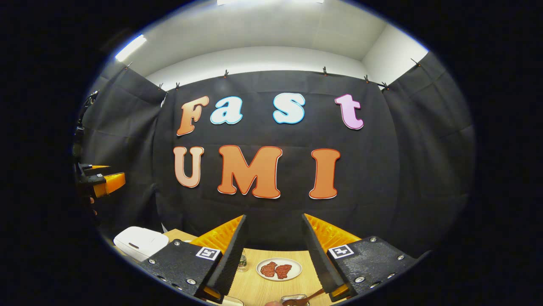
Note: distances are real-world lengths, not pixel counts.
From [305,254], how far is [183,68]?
2.389 m

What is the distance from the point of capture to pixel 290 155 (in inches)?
28.51

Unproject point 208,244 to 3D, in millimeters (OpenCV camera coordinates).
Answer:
(-49, 77, 76)

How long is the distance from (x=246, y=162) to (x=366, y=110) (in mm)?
909

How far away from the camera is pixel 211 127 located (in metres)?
0.802

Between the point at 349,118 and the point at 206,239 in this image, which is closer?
the point at 206,239

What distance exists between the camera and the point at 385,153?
0.676 metres

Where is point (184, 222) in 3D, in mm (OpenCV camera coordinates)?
(-668, 578, 761)

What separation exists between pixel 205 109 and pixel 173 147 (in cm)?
41.4

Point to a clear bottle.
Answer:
(242,261)

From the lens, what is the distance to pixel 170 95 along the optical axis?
956mm

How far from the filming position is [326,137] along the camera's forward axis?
72.9 centimetres

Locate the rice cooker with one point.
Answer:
[140,241]

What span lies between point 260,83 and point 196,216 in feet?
3.676

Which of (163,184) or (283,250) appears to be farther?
(163,184)

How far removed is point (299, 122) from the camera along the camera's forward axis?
743 millimetres

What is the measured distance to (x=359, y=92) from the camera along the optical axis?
0.769 m

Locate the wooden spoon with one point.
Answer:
[313,294]

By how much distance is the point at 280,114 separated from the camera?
0.749m

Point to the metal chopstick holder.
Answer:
(294,300)
